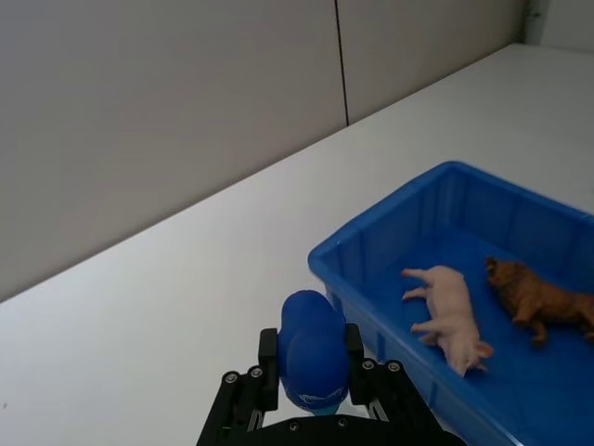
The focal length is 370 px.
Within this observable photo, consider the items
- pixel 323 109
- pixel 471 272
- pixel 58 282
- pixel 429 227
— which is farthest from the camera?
pixel 323 109

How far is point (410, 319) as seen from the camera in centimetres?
30.0

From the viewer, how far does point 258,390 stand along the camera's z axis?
0.15m

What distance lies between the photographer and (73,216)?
40.5 centimetres

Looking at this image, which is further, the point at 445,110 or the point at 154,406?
the point at 445,110

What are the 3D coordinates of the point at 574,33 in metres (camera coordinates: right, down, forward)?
(0.464, -0.310, 0.611)

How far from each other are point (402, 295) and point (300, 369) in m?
0.19

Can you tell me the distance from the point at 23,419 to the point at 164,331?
0.12 m

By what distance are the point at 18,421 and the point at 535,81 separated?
0.76 metres

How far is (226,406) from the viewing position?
14.1 centimetres

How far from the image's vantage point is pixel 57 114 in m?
0.35

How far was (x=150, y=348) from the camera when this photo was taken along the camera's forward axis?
1.058 feet

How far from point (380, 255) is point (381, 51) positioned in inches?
14.24

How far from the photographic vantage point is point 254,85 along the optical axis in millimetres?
458

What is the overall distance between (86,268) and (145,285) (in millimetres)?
86

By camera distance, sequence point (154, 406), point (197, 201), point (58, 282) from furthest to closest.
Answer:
point (197, 201)
point (58, 282)
point (154, 406)

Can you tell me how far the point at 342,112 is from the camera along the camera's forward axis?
56.0 cm

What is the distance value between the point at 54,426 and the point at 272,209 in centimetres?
28.4

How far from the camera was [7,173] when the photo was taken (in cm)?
35.2

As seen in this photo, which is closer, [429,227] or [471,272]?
[471,272]

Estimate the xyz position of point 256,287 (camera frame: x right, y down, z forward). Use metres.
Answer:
(-0.041, 0.068, 0.358)

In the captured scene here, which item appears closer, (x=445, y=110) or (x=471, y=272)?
(x=471, y=272)

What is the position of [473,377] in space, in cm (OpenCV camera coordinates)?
(12.4, 11.3, 25.7)
